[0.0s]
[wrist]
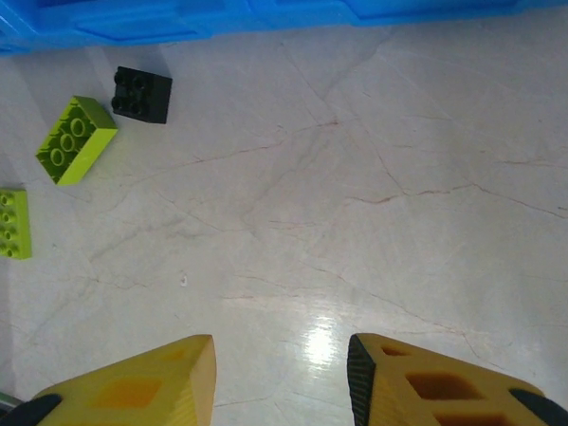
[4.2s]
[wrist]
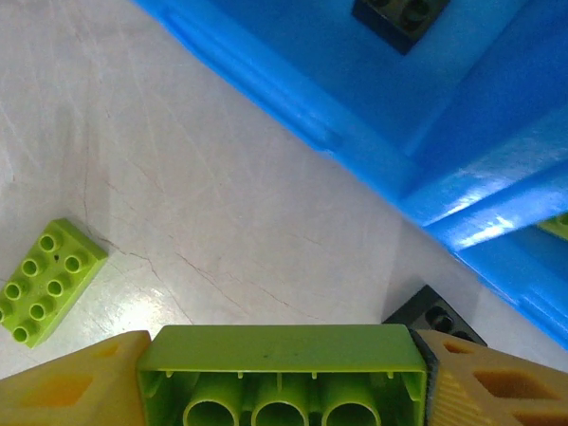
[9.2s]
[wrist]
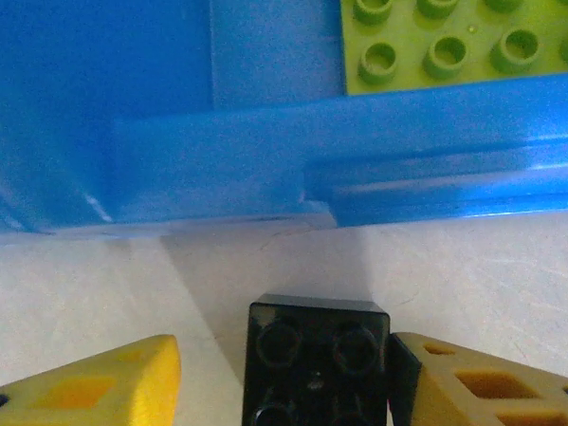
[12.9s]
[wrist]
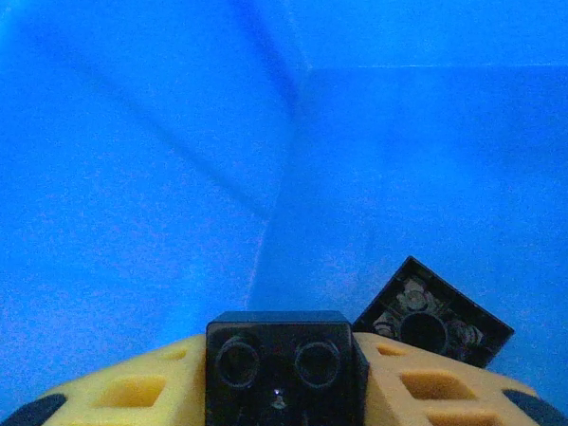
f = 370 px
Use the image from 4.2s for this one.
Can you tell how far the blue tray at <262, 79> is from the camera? About 0.123 meters.
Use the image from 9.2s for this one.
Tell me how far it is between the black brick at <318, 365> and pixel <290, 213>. approx 0.042 meters
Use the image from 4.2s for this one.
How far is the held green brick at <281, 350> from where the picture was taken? Roughly 0.082 meters from the viewpoint.
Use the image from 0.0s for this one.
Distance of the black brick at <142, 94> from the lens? It's about 0.242 meters away.
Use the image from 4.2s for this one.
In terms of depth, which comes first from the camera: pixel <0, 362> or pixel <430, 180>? Should be pixel <430, 180>.
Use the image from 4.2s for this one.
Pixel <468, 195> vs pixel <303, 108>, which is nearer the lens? Should be pixel <468, 195>.
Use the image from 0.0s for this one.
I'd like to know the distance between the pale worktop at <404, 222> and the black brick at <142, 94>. Approximately 0.184 meters.
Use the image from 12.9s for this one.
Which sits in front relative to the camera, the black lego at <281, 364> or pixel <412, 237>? The nearer one is the black lego at <281, 364>.
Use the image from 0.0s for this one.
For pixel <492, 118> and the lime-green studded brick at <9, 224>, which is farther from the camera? Farther: the lime-green studded brick at <9, 224>
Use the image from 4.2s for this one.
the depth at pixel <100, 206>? 0.189 meters.
